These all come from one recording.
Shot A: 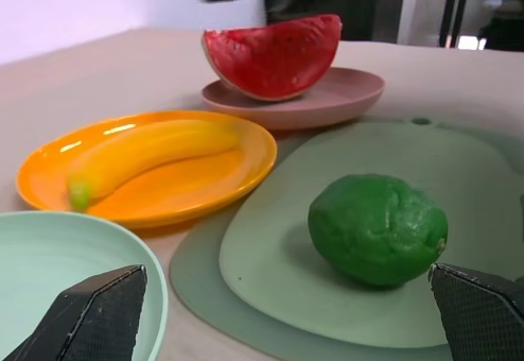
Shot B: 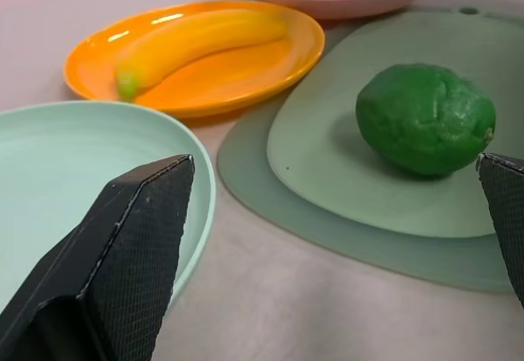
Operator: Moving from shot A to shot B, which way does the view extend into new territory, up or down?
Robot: down
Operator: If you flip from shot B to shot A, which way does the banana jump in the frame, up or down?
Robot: down
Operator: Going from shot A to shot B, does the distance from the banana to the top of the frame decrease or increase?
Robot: decrease
